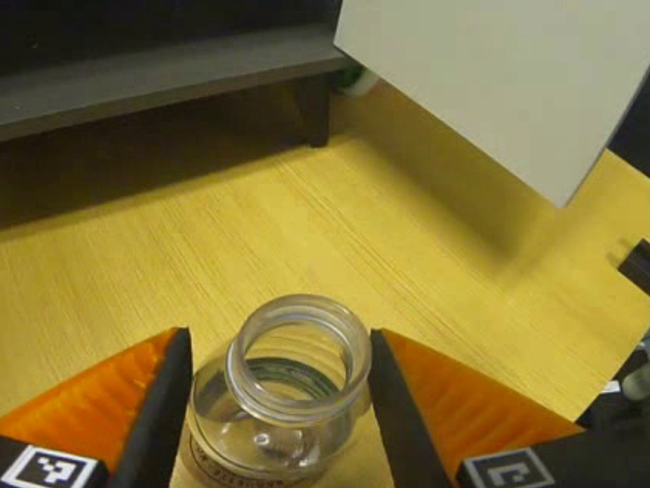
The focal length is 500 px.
the yellow wooden table located at [36, 278] distance to camera - 31 centimeters
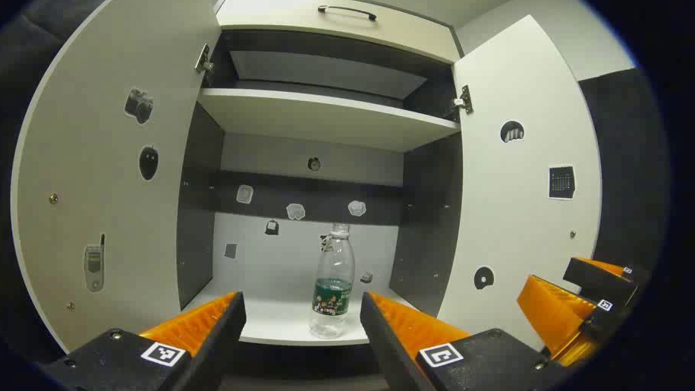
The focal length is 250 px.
pixel [288, 228] distance to camera - 57 centimeters
